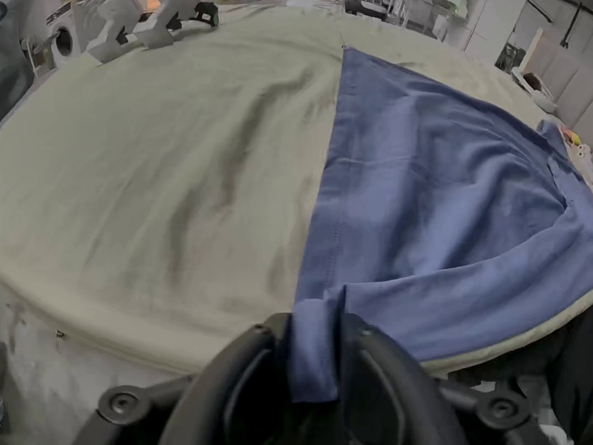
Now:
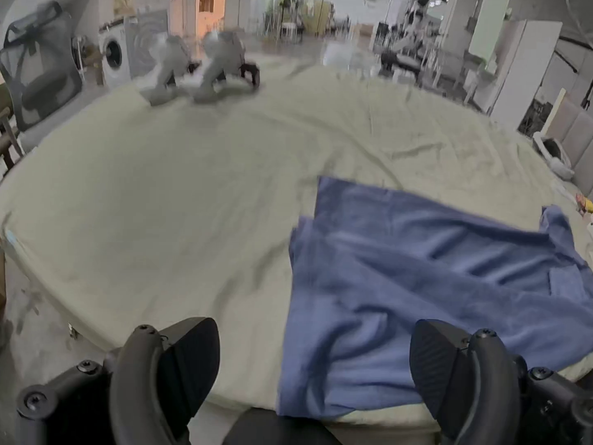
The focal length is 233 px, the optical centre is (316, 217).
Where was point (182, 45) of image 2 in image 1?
out of view
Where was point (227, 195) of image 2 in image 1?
[187, 112]
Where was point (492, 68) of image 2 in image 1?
[463, 12]
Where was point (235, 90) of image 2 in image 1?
[192, 32]
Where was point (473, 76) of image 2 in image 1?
[443, 20]
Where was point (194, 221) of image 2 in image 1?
[148, 144]
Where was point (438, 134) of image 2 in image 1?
[416, 56]
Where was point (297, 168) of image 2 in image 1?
[268, 79]
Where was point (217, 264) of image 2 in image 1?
[175, 182]
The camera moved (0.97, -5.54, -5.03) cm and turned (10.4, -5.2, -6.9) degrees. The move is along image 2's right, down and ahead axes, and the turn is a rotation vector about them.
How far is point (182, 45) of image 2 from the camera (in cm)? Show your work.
In image 1: out of view, so can't triangulate
Estimated depth: about 43.5 cm
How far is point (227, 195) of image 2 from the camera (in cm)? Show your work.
In image 1: (187, 112)
Lens distortion: too large to triangulate
Estimated depth: about 27.8 cm
